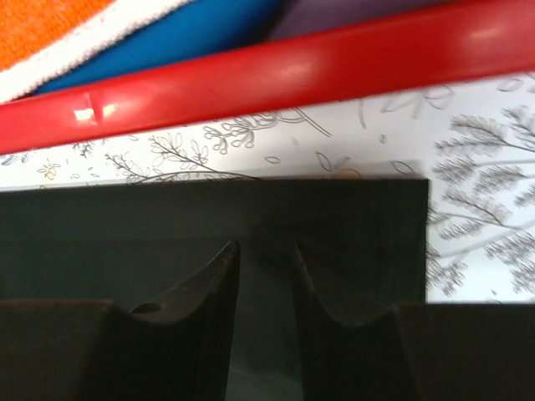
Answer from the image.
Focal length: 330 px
Q1. To grab the cloth @ x=48, y=35, do I steer left or right? Reply in plain English.
A1. Aligning the TCP with the cloth @ x=48, y=35 requires a shift to the left.

